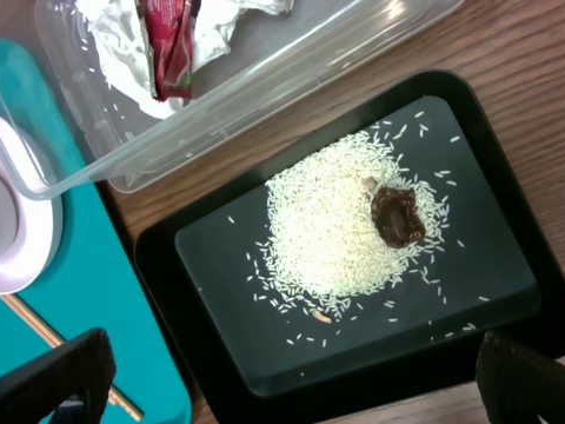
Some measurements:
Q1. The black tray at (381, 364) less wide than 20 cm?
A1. No.

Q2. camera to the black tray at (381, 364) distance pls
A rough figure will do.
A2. Approximately 30 cm.

